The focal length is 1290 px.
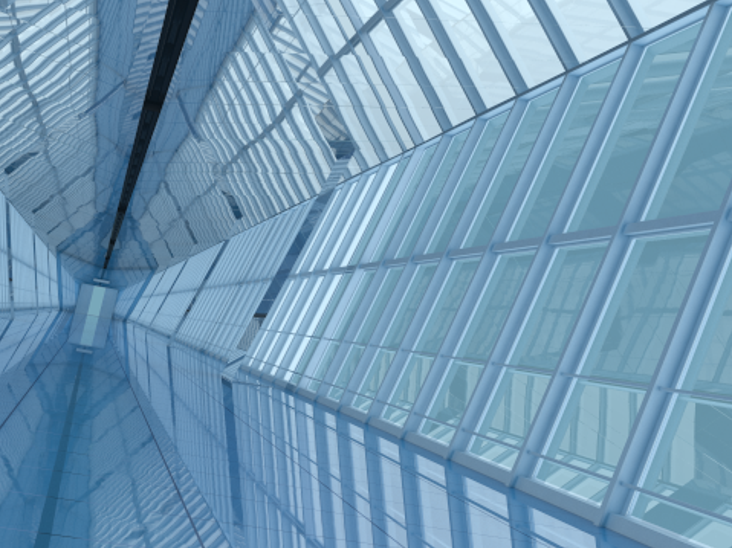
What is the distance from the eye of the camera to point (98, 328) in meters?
50.7

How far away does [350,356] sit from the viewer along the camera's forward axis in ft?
112

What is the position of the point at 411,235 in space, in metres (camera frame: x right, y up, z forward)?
(1.21, 1.04, 34.84)

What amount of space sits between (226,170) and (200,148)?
13.3 feet

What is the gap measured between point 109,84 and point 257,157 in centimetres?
742

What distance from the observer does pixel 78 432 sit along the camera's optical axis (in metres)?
9.35

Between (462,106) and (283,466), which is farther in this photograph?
(462,106)

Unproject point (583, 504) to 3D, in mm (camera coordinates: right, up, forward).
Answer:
(1540, -1567, 9684)

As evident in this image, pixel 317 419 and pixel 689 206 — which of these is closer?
pixel 317 419

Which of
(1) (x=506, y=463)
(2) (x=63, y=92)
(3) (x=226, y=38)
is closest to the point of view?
(3) (x=226, y=38)

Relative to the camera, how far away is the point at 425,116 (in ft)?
63.9

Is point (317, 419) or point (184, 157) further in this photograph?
point (184, 157)

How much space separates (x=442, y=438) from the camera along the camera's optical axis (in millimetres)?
28500

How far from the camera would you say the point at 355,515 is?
746 centimetres

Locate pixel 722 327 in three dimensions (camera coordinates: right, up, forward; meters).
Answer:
(8.95, -1.31, 33.26)

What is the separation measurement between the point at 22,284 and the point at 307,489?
175 ft

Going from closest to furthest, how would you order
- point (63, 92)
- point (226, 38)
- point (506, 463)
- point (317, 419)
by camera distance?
point (226, 38)
point (317, 419)
point (63, 92)
point (506, 463)

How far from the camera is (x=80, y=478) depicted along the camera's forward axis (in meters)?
6.99

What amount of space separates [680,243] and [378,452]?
22.0m

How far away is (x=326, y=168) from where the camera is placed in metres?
27.3

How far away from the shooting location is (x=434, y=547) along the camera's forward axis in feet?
22.1

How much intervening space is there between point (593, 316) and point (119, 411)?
414 cm

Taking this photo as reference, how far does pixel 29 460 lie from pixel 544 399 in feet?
16.5
